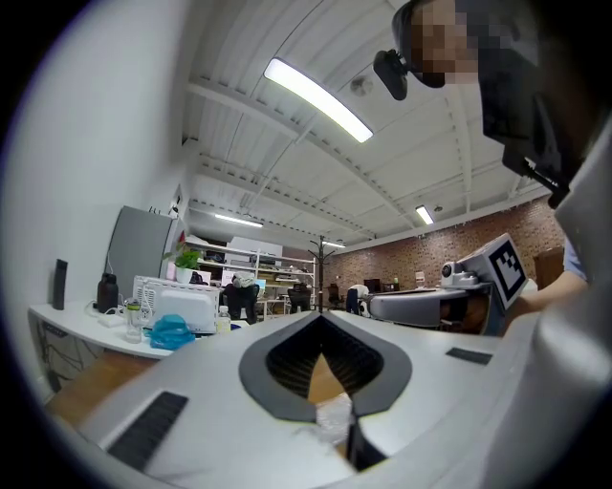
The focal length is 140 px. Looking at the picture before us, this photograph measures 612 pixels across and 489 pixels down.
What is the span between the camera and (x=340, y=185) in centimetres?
253.9

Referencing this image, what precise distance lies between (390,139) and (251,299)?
293.4cm

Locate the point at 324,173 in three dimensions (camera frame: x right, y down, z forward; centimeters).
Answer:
(14.9, -108.5, 226.0)

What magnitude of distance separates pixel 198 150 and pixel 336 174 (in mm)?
2173

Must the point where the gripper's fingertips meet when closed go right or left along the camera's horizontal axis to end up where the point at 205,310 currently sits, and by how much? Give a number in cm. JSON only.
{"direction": "left", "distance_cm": 54.4}

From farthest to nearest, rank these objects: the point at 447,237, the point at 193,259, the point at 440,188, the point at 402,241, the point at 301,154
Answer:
the point at 402,241 → the point at 447,237 → the point at 440,188 → the point at 301,154 → the point at 193,259

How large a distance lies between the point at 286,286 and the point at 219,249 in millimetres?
1934

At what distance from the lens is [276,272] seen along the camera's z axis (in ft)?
12.212

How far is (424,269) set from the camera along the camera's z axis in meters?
3.294

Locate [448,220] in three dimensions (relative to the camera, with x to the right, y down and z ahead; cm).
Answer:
(353.4, -49.2, 302.0)

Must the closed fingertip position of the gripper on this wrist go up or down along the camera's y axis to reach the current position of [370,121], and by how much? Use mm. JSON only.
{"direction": "up", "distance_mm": 1420}

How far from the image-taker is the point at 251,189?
240.7 cm

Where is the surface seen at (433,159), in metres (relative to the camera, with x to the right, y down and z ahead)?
(1.836, -1.228, 1.692)

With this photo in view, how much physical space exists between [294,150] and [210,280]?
9.547ft

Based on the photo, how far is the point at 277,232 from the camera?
422.8 centimetres

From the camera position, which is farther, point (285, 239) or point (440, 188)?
point (285, 239)

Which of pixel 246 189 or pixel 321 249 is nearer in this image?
pixel 321 249

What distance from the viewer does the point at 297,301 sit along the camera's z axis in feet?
8.742

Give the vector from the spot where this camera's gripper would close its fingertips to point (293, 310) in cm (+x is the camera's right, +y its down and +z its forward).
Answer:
(-45.1, 137.7, 252.3)

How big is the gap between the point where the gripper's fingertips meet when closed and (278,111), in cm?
193.5

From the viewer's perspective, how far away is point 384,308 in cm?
12.8

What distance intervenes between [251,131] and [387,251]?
444.2 centimetres

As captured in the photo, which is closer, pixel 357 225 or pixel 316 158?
pixel 316 158

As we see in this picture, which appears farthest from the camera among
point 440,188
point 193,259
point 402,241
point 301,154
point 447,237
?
point 402,241

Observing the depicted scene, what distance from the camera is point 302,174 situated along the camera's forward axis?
2.284 metres

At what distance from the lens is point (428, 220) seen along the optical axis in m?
2.774

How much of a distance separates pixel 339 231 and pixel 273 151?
10.235 feet
